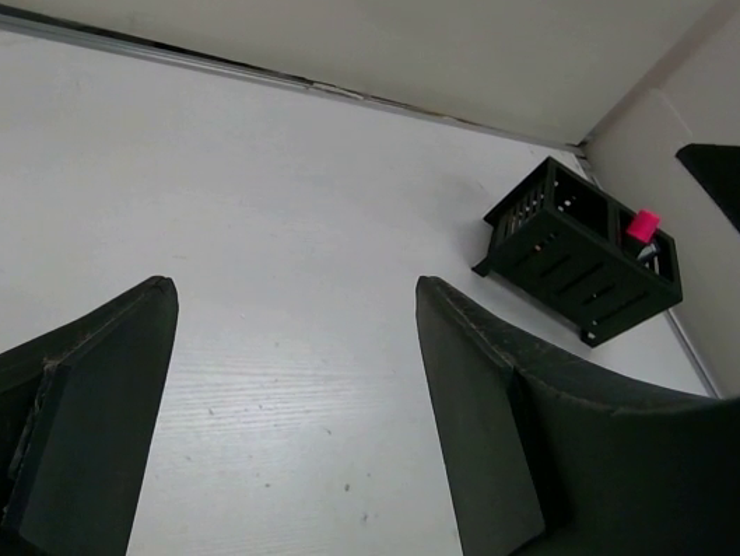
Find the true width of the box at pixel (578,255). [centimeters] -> The box at pixel (578,255): about 14.7 centimeters.
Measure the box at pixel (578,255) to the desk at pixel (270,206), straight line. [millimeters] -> About 340 millimeters, straight-line.
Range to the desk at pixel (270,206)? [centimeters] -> Depth: 59.6 centimeters.
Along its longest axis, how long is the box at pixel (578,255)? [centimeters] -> 22.0 centimeters.
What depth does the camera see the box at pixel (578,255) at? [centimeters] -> I'd say 59.5 centimeters.
